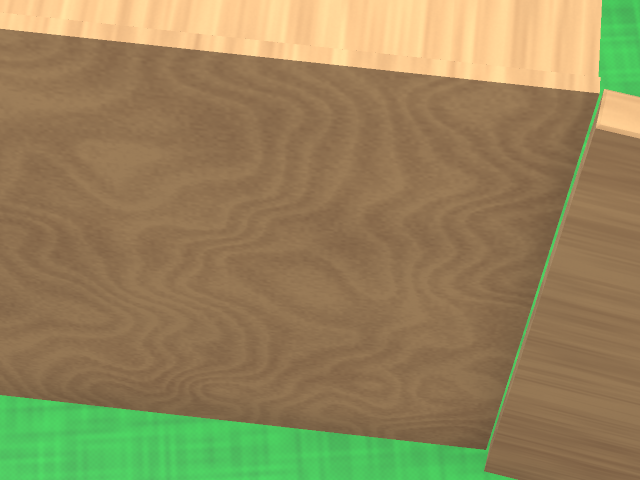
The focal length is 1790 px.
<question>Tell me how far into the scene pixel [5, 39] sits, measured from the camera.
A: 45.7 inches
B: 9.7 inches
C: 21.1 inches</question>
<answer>C</answer>
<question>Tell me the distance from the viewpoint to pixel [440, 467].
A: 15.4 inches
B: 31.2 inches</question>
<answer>B</answer>
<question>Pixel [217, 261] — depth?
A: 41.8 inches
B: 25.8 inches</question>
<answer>B</answer>
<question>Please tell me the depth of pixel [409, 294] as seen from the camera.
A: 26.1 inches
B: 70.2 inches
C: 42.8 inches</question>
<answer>A</answer>
